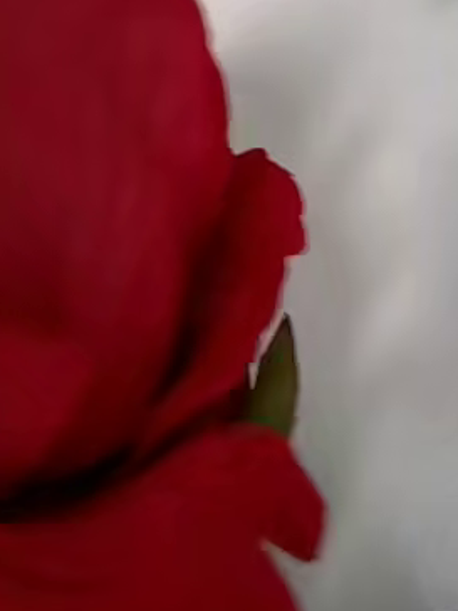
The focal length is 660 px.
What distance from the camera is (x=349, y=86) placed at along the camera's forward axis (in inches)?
4.67

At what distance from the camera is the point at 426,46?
0.121m

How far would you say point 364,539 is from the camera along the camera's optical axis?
0.112 metres

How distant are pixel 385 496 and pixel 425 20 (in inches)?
3.31

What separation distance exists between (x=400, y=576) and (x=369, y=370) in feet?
0.114

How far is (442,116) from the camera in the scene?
0.120m

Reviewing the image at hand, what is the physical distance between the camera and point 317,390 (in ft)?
0.372

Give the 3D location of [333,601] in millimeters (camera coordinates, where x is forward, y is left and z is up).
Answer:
(111, -17, -49)

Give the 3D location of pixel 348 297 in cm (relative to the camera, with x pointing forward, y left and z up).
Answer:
(11.5, -2.0, 0.1)

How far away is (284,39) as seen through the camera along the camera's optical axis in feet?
0.388

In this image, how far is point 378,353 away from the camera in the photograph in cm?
11.5

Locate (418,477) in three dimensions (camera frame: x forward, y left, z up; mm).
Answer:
(114, -32, -29)

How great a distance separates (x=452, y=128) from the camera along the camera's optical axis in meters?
0.120

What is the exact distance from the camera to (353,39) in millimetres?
119

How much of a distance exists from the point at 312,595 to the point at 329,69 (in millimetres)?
91

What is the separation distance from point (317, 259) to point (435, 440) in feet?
0.120

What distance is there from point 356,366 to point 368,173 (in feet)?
0.111
